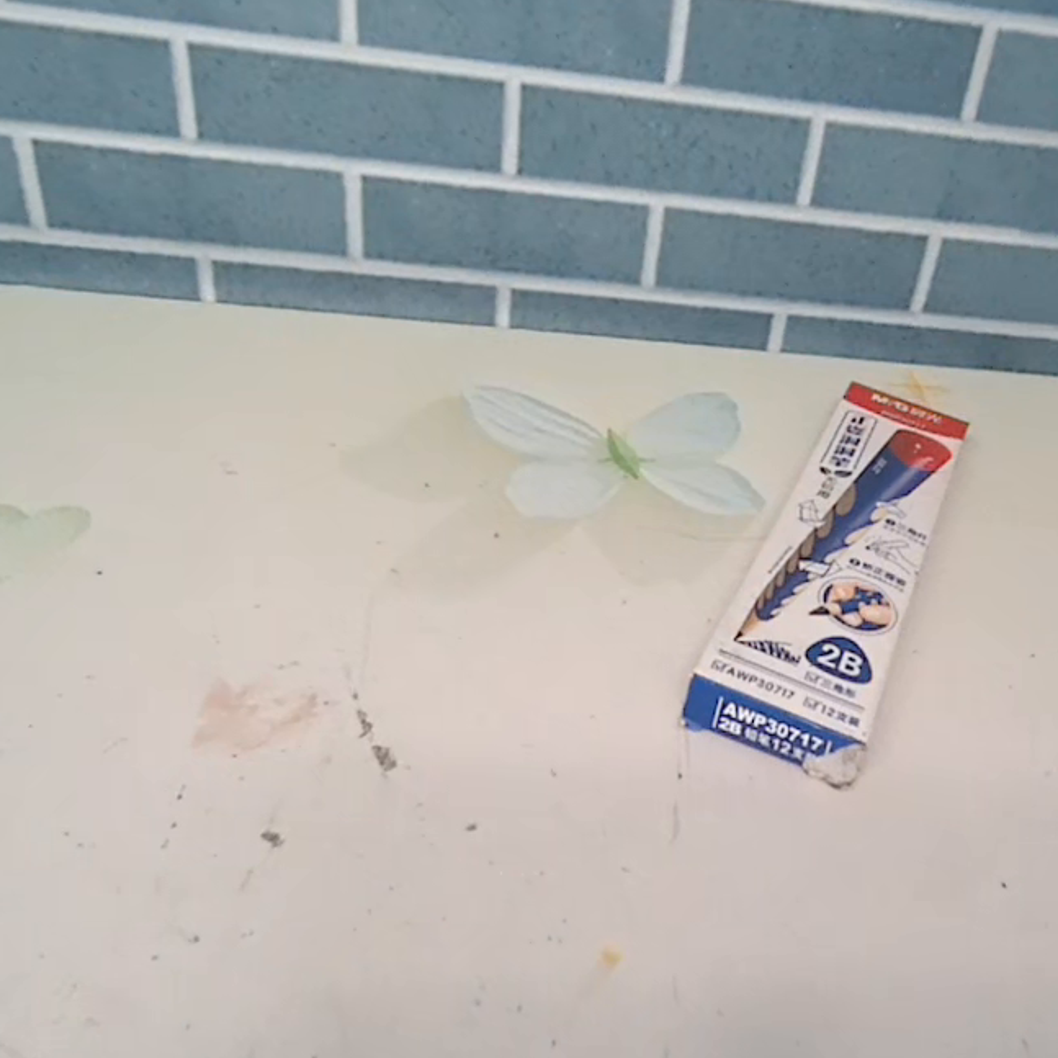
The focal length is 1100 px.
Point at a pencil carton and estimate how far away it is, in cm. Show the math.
Location: (810, 630)
Edges: (760, 551), (909, 606)
Size in pixels = sqrt((909 - 760)^2 + (606 - 551)^2) = 159 px
Actual size ≈ 4.7 cm
Distance from the camera = focal length * actual size / size in pixels = 1100 * 4.7 / 159 = 32.5 cm
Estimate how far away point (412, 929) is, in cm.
23.7
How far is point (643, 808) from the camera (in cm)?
27.3
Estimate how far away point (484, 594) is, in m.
0.329
